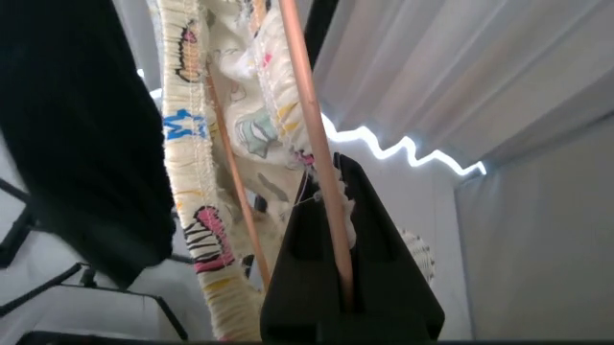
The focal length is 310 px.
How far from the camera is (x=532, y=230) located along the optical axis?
1064 mm

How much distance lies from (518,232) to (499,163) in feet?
0.983

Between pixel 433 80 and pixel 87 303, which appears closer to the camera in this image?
pixel 87 303

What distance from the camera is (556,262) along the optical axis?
0.967 m

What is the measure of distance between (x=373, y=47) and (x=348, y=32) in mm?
97

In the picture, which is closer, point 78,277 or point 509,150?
point 78,277

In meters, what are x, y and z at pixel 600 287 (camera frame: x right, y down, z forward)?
(0.822, 0.324, 0.848)

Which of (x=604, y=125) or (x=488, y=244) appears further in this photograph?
(x=488, y=244)

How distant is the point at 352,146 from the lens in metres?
1.392

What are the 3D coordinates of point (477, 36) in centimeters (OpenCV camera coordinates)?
(49.3, -38.6, 87.6)

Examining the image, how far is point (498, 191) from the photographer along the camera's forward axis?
1.236 m

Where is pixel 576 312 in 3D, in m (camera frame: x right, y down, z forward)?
(0.789, 0.412, 0.885)

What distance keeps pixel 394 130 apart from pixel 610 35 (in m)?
0.717

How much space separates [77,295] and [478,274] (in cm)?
133.4

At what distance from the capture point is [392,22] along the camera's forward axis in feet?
3.051

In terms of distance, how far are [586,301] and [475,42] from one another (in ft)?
2.655

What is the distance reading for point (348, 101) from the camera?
1.281 m

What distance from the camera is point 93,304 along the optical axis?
74.9 cm

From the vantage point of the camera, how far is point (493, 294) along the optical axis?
1136 millimetres

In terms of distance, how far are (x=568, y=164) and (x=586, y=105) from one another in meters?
0.191

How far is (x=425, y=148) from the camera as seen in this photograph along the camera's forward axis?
1.395m
